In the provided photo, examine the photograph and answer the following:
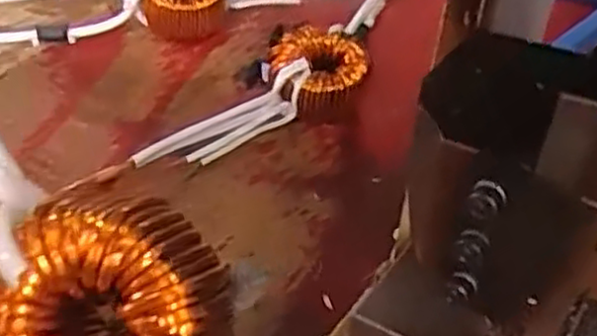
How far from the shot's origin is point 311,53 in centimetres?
58.1

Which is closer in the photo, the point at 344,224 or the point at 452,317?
the point at 452,317

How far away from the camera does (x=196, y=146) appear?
55.2 cm

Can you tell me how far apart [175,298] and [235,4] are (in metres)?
0.538

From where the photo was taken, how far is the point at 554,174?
229 millimetres

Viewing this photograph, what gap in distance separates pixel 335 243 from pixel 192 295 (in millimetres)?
299

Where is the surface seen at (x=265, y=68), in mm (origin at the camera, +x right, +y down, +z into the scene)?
(-28, -79, 581)

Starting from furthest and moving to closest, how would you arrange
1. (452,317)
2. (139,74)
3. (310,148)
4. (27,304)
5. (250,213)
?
(139,74) > (310,148) > (250,213) > (452,317) > (27,304)

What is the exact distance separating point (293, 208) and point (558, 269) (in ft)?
0.923

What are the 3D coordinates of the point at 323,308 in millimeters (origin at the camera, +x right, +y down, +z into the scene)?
(15, 87, 438)

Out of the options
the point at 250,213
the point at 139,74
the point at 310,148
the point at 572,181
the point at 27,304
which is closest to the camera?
the point at 27,304

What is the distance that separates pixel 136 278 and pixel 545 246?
132 millimetres

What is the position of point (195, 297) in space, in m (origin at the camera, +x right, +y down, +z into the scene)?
(-0.029, 0.037, 0.196)

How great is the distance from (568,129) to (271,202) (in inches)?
12.29

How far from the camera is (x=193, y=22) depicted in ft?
2.190

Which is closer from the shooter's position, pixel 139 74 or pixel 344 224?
pixel 344 224

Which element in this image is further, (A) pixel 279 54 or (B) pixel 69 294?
(A) pixel 279 54

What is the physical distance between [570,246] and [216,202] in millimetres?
310

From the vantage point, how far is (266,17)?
2.286 ft

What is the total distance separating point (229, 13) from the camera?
0.692 meters

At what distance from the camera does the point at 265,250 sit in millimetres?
478

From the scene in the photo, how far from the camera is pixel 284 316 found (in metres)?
0.435

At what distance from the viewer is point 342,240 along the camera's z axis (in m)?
0.491
